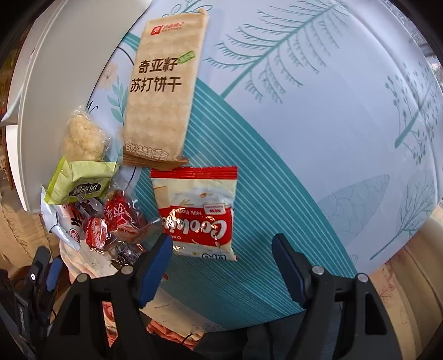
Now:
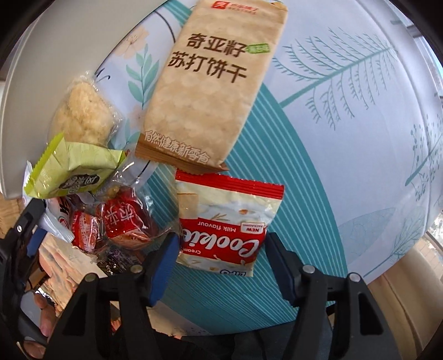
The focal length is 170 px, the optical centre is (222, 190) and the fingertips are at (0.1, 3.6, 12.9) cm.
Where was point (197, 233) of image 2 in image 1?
[173, 220]
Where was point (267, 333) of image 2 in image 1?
[276, 325]
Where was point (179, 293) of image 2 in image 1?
[183, 285]
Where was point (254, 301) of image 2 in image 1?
[253, 290]
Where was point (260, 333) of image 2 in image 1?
[270, 326]
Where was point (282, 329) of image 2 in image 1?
[290, 321]
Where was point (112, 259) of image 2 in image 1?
[122, 256]
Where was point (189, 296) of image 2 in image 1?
[192, 287]
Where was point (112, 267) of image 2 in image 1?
[123, 264]
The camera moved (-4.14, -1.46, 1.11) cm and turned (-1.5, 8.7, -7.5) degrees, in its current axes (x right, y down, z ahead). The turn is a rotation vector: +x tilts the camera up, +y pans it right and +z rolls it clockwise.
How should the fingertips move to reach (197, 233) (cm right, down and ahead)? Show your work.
In image 1: (173, 220)
Lens distortion: small
With the camera's turn undone = (173, 220) rotated by (1.5, -8.7, 7.5) degrees = (140, 208)
Shift in x = 140 − 197 = -57 px
Pixels from centre = 140 − 222 = -82 px
Depth = (focal length × move right − pixels from centre × move ahead) / shift = (170 × (-4.14) − (-82) × 1.11) / (-57) = (-703.8 − (-91.02)) / (-57) = -612.78 / (-57) = 10.8 cm
Right of the camera = (x − centre x) × depth / focal length = (197 − 222) × 10.8 / 170 = -1.6 cm
Down from the camera = (y − centre y) × depth / focal length = (233 − 190) × 10.8 / 170 = 2.7 cm
Offset = (right, down, depth) − fingertips = (-1.6, 2.7, 10.8) − (0.1, 3.6, 12.9) = (-1.7, -0.9, -2.1) cm
Would the fingertips close on that exact spot? maybe
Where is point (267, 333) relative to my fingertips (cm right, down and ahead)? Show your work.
In image 1: (276, 325)
Lens distortion: too large to triangulate
Depth ≈ 18.3 cm
Right of the camera ≈ 6.9 cm
Down from the camera ≈ 21.8 cm
Offset = (right, down, depth) − fingertips = (6.9, 21.8, 18.3) − (0.1, 3.6, 12.9) = (6.8, 18.2, 5.4) cm
Would the fingertips close on that exact spot? no
